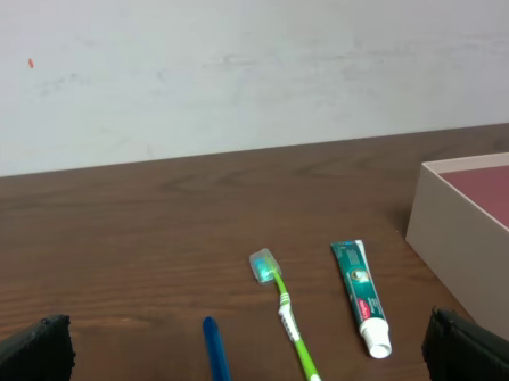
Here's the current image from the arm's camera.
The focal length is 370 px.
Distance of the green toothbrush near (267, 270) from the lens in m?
0.36 m
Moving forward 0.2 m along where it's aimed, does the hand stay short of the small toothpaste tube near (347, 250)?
Yes
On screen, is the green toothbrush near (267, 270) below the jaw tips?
No
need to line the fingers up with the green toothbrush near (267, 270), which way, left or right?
Right
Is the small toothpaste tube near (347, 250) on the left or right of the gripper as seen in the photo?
Right
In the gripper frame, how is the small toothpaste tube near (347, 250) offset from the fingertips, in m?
Right: 0.11 m, then down: 0.13 m, then forward: 0.24 m
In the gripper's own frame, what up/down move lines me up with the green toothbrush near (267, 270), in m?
Down: 0.14 m
